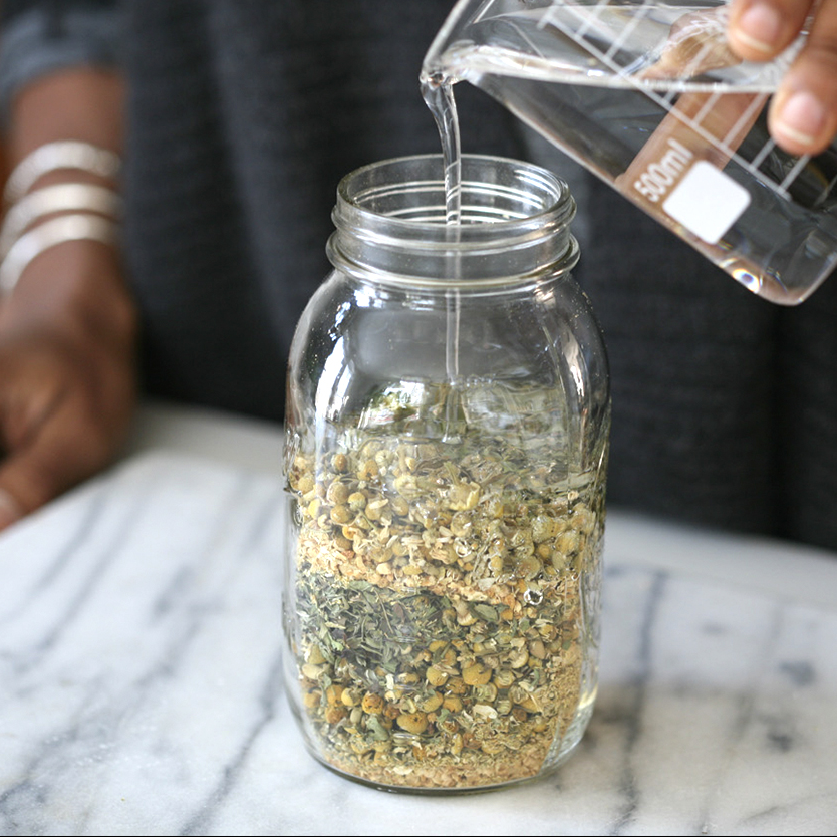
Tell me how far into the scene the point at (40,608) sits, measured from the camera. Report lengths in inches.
24.4
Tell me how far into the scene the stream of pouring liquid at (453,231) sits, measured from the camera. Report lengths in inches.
19.5
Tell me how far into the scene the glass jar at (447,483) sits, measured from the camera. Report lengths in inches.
19.5
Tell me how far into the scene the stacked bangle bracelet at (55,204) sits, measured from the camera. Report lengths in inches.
33.9
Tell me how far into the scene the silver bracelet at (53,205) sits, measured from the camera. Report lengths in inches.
33.9
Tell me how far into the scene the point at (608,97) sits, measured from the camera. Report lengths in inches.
19.2
